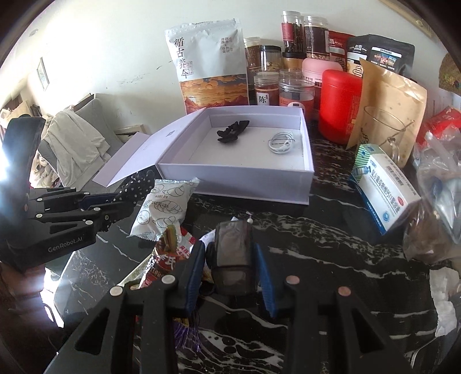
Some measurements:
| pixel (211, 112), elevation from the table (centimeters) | 5 |
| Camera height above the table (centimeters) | 20 |
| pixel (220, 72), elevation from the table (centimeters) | 14 |
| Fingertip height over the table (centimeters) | 8 |
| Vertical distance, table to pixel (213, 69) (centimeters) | 16 |
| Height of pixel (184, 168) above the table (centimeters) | 5 |
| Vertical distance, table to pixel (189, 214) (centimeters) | 0 |
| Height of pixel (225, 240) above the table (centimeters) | 9 |
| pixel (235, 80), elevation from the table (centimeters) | 12 |
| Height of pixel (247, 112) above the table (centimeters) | 4 |
